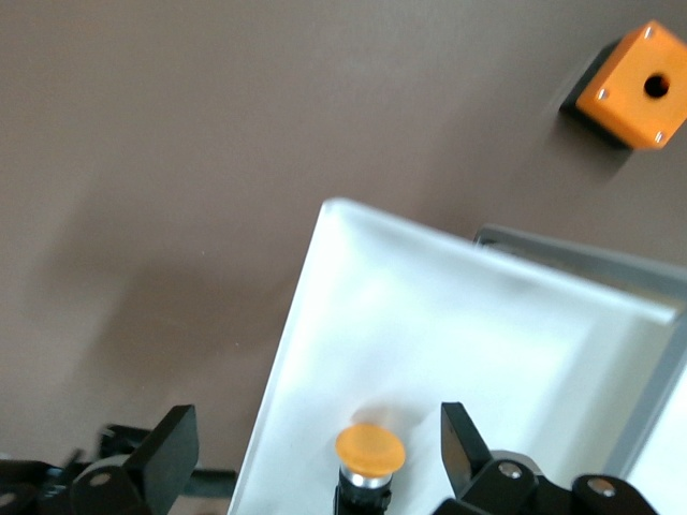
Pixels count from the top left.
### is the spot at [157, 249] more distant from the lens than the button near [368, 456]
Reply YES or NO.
YES

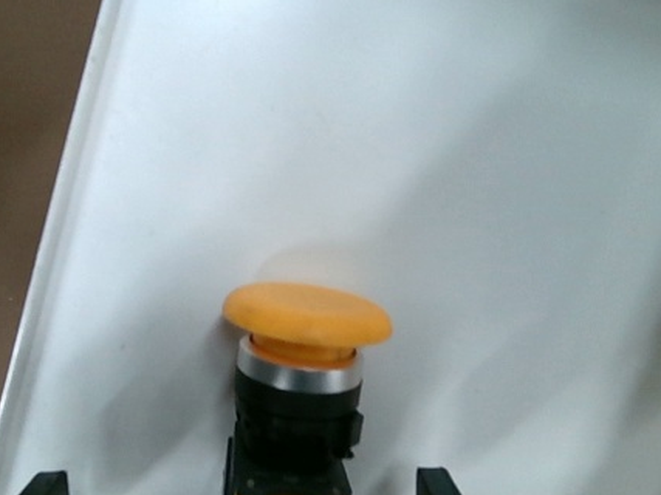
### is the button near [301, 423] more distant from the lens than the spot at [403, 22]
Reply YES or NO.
NO

